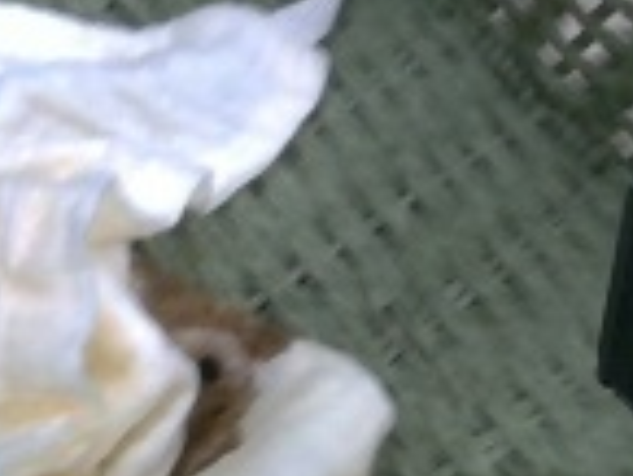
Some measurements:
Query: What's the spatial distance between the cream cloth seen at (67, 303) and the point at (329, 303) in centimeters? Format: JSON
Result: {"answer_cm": 6.1}
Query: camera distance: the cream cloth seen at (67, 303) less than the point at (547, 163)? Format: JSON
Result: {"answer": true}
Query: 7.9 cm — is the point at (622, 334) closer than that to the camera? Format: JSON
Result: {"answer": false}
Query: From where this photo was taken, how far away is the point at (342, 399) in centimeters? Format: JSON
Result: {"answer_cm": 17.2}
